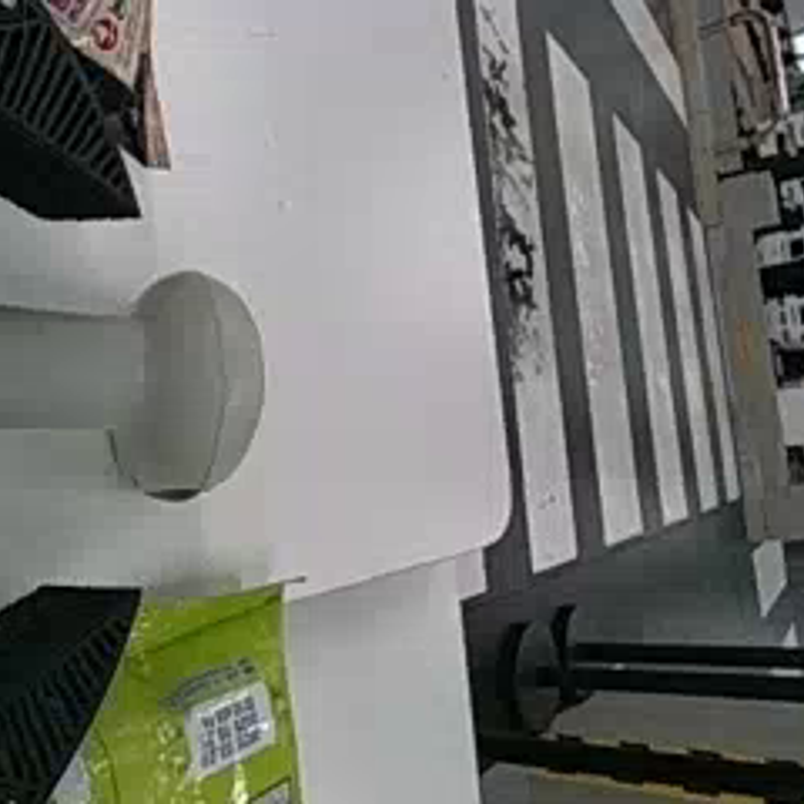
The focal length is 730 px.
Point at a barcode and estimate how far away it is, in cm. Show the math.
Location: (229, 725)
Endpoints: (219, 702), (241, 758)
Apparent size = sqrt((241 - 219)^2 + (758 - 702)^2) = 60 px
Actual size ≈ 1.9 cm
Depth = focal length * actual size / apparent size = 730 * 1.9 / 60 = 23.1 cm
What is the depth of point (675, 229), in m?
4.927
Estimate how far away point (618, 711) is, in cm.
222.6
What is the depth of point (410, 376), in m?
0.419
